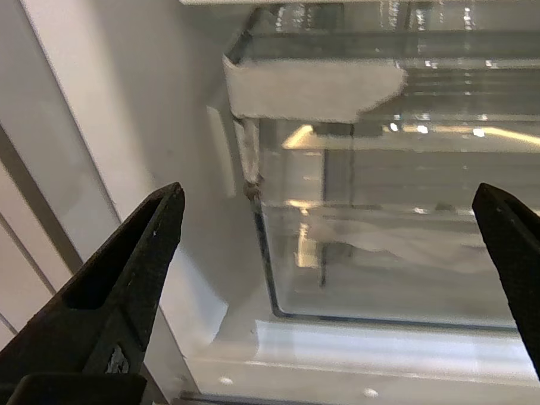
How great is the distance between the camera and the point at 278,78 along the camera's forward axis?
0.468 feet

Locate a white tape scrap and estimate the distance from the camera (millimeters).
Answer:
(312, 89), 143 millimeters

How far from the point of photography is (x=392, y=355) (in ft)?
0.661

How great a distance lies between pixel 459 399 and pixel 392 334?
0.164 ft

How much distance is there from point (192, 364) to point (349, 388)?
0.093m

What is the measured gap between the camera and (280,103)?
0.488 ft

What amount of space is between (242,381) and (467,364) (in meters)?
0.126

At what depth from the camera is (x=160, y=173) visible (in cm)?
16.9

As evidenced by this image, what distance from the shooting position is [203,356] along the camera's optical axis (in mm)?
225

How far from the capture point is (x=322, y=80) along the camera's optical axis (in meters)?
0.141

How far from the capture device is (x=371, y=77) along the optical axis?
0.455 feet

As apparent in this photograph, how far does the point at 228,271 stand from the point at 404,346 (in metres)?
0.106

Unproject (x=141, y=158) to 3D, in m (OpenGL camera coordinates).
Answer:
(-0.051, 0.018, -0.160)

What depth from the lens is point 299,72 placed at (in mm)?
141

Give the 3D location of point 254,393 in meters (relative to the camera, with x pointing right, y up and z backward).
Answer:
(-0.009, -0.115, -0.231)

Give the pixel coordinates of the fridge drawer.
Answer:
[423, 228]
